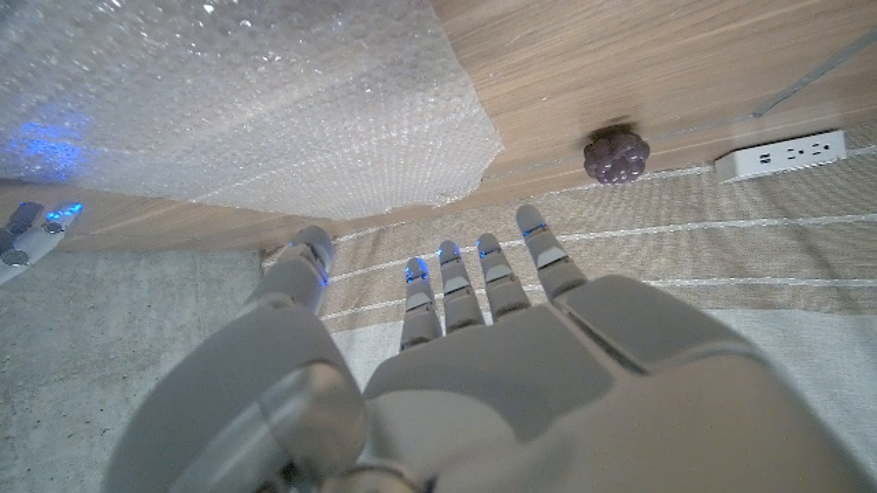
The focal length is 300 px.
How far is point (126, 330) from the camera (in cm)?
76.9
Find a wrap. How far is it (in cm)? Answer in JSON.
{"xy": [248, 110], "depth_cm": 23.1}
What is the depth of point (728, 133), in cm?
45.0
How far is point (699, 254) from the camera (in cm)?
63.5
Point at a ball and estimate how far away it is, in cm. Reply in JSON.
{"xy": [615, 154], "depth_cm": 34.9}
